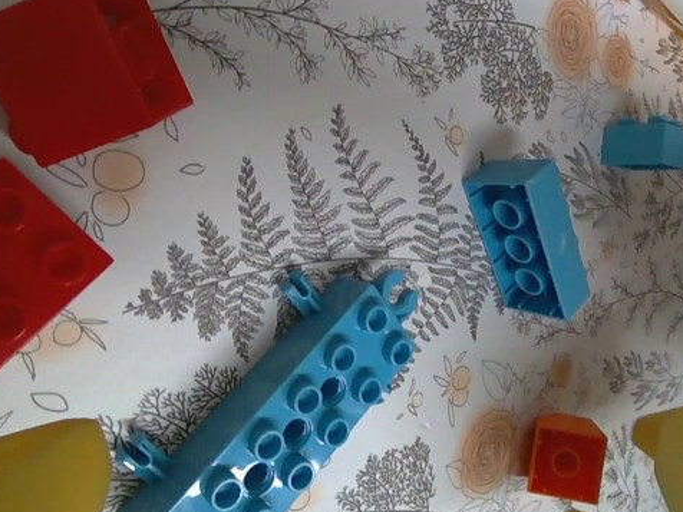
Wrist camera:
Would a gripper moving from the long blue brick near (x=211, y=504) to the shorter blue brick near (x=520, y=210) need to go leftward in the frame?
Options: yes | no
no
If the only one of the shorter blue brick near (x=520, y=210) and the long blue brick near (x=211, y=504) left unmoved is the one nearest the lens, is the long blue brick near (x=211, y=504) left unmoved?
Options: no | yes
yes
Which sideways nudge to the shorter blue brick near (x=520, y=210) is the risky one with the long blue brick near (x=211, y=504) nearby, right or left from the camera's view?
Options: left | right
left
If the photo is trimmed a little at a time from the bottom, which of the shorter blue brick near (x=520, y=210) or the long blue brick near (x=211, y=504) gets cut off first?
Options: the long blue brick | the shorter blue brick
the long blue brick
